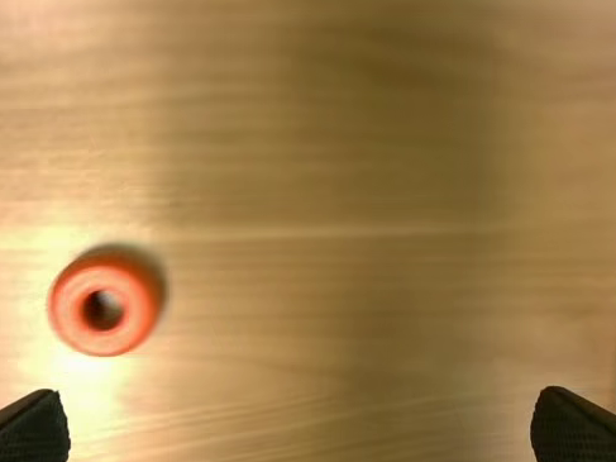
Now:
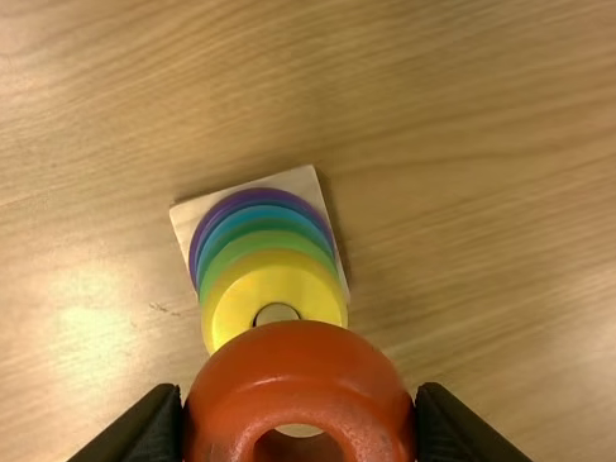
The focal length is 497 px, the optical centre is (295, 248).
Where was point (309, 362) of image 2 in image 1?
moved
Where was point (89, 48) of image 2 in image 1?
out of view
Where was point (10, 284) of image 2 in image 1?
[450, 318]
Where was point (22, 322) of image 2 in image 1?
[443, 361]
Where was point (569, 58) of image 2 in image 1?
out of view
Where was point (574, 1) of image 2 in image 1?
out of view
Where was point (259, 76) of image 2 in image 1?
out of view
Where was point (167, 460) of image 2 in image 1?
on the gripper
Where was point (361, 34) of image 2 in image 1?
out of view
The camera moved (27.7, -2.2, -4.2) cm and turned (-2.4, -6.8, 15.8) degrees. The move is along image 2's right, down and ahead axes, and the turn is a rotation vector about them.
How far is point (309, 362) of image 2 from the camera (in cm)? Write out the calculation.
Same point in image 1: it moved, so can't triangulate
Depth ≈ 7.9 cm
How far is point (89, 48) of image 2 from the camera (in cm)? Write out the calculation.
Same point in image 1: out of view, so can't triangulate
Depth ≈ 26.7 cm
